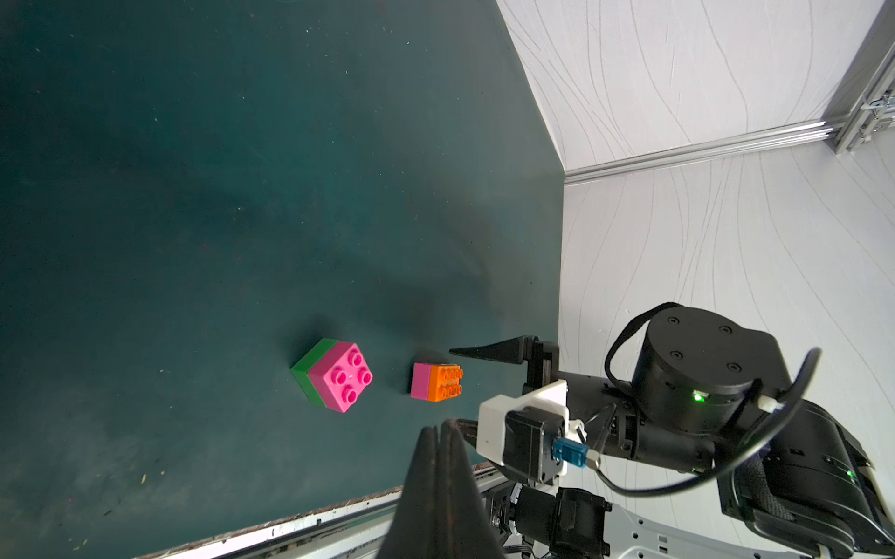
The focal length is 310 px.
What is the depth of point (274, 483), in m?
0.206
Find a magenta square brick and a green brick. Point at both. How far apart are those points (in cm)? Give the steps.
Magenta square brick: at (340, 375), depth ~ 20.8 cm
Green brick: at (306, 364), depth ~ 21.9 cm
Offset in the image plane ~ 2.8 cm
Depth offset = 21.9 - 20.8 = 1.1 cm
Straight-line distance = sqrt(offset in the image plane**2 + depth offset**2) = sqrt(2.8**2 + 1.1**2) = 3.0 cm
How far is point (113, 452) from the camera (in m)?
0.147
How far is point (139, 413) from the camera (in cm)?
15.5
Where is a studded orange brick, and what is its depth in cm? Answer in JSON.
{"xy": [445, 375], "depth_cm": 31.7}
